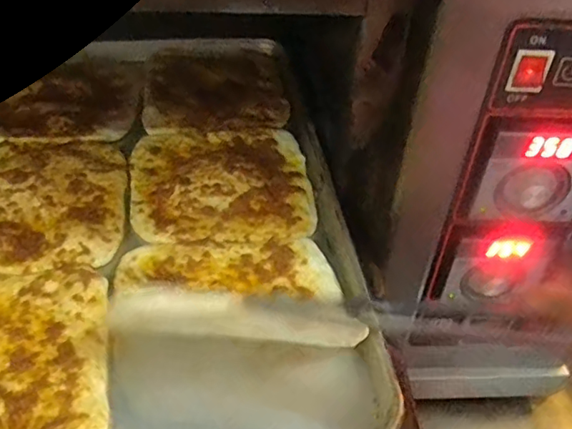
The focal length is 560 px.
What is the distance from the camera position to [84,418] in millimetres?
386

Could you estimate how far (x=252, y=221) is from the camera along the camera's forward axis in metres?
0.540

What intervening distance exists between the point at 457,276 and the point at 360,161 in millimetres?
143

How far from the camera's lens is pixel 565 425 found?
26.82 inches

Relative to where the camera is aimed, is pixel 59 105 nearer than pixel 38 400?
No

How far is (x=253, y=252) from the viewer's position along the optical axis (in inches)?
20.22

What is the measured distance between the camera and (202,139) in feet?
2.079

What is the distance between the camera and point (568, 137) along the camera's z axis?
0.426 meters

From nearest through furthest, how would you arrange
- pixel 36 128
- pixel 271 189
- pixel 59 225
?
pixel 59 225, pixel 271 189, pixel 36 128

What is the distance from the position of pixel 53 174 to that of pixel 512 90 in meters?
0.426

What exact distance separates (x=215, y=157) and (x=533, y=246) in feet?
1.032

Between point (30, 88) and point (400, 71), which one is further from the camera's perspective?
point (30, 88)

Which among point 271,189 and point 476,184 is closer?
point 476,184

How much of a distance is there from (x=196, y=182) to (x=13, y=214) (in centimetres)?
17.3

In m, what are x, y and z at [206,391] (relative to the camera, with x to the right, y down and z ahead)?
(-0.065, 0.144, 0.454)

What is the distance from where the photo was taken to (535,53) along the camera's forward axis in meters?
0.385

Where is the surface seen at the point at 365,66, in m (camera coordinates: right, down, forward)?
(0.065, -0.123, 0.464)

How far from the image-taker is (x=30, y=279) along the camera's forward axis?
1.578ft

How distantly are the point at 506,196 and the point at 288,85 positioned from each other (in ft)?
1.194

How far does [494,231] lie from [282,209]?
19.8 centimetres

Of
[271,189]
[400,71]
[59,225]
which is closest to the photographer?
[400,71]

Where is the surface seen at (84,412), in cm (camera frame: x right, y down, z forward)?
(-14.0, 13.7, 38.9)

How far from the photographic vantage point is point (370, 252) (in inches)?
21.88
